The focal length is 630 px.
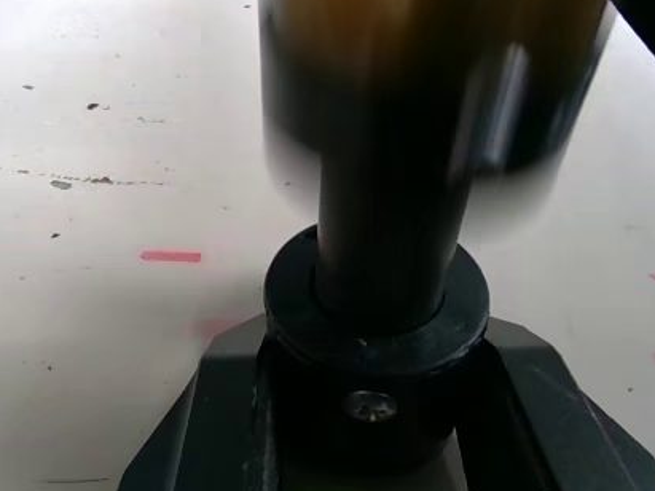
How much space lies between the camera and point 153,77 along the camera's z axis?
163mm

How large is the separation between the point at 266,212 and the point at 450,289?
6.0cm

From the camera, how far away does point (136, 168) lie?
0.449ft

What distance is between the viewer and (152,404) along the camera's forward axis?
3.78 inches

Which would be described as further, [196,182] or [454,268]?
[196,182]

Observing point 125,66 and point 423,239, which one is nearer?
point 423,239

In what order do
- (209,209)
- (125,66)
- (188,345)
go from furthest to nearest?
(125,66)
(209,209)
(188,345)

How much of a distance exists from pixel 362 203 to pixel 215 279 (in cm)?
5.9

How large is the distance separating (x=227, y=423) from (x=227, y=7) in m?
0.159

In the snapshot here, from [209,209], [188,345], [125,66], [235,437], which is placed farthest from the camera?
[125,66]

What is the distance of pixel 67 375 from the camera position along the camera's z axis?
9.8 centimetres

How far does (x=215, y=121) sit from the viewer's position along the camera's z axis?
0.153m

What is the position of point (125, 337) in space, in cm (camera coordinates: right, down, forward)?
(-3.5, 1.6, 10.5)

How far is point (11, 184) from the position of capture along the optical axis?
5.08 inches

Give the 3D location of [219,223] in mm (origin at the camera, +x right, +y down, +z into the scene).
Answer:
(-22, -4, 127)

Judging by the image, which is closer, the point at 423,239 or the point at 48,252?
the point at 423,239

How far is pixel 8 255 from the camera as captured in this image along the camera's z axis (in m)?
0.115

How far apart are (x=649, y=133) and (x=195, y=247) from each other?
124 mm

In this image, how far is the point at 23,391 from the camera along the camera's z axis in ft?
0.313

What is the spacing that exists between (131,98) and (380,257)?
11.1cm

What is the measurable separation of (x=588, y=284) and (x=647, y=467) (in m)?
0.067

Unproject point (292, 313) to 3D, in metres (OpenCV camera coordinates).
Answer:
(-0.004, 0.008, 0.077)

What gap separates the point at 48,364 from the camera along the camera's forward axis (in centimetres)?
9.9
